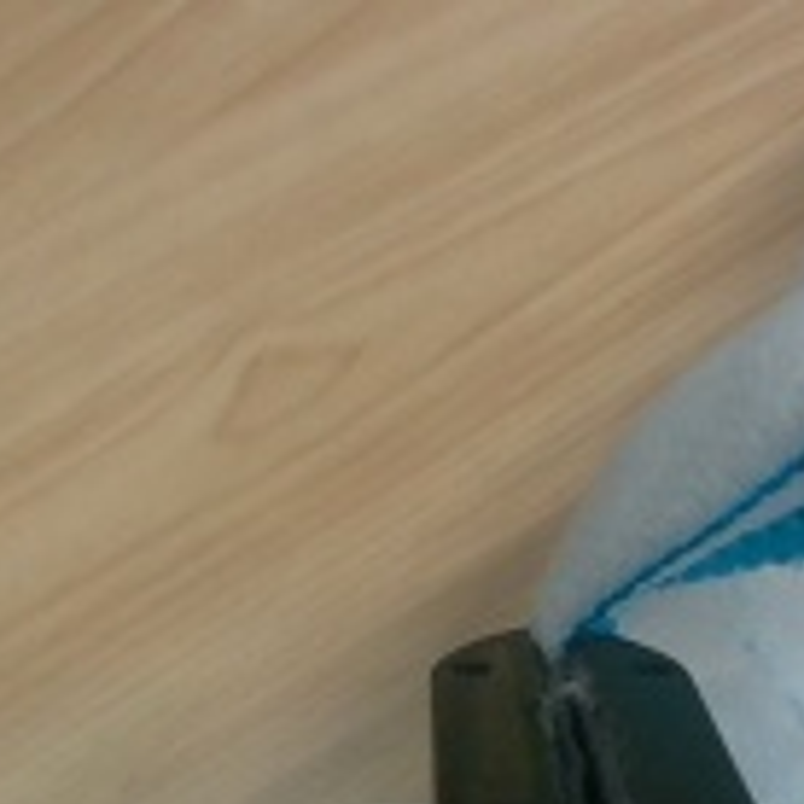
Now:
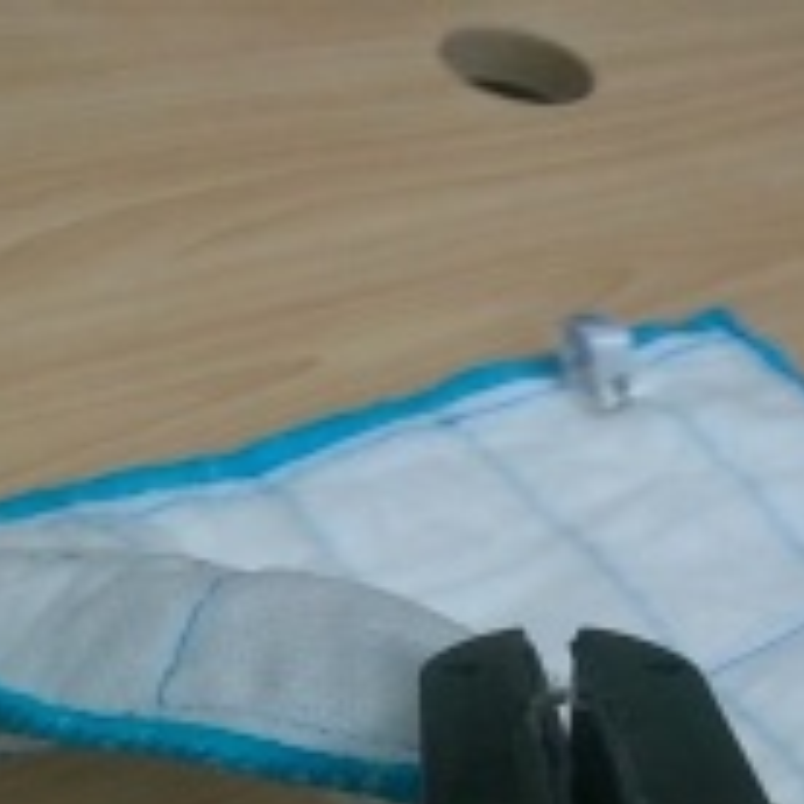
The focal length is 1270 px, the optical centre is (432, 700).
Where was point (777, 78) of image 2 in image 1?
out of view
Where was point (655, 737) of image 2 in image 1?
on the gripper
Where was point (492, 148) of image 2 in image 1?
out of view
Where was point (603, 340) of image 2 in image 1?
out of view
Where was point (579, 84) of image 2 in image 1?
out of view
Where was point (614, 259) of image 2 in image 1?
out of view
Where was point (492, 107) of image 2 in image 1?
out of view
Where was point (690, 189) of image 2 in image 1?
out of view
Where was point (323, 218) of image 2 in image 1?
out of view
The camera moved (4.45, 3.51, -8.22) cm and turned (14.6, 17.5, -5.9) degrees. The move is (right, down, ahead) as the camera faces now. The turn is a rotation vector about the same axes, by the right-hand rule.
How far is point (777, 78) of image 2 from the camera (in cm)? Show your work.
Same point in image 1: out of view, so can't triangulate
Estimated depth ≈ 42.4 cm
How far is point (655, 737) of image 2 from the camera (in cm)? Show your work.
Same point in image 1: it moves with the camera, so can't triangulate
Estimated depth ≈ 9.1 cm
